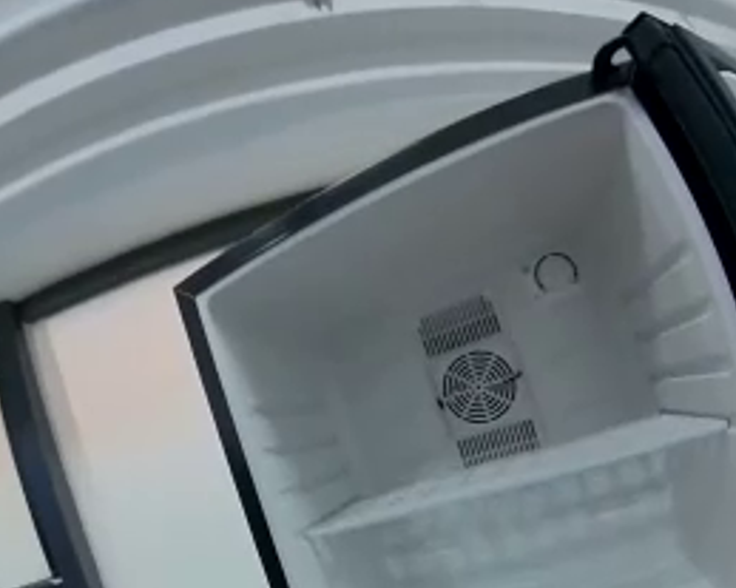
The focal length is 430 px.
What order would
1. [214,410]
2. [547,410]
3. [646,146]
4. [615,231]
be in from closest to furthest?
[646,146] < [214,410] < [615,231] < [547,410]

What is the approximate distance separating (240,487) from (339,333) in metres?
0.257

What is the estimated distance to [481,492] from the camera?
303 mm

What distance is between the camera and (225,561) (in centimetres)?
93.9

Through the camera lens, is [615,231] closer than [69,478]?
Yes

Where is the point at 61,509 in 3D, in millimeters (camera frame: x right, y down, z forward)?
(-826, 516, 864)

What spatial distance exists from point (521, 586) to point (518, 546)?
0.049 metres

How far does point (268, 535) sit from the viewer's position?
0.312m

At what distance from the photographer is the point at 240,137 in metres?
1.062

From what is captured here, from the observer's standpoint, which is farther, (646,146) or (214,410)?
(214,410)

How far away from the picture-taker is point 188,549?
0.937 metres

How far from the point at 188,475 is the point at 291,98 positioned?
1.021 m

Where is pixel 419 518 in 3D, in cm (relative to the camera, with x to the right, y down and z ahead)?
(7.0, 26.4, 47.2)

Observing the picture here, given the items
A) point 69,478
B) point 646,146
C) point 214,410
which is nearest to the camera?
point 646,146

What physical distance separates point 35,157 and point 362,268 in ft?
3.425

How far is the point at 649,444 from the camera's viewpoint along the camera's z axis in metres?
0.293

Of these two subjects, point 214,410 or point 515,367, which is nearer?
point 214,410

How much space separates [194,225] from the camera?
4.103 ft

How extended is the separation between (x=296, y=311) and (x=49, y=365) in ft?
3.545

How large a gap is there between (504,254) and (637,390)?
0.668ft

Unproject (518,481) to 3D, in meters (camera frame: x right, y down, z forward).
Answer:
(0.118, 0.132, 0.299)

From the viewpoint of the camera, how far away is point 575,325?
1.545 ft

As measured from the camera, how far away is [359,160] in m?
1.307
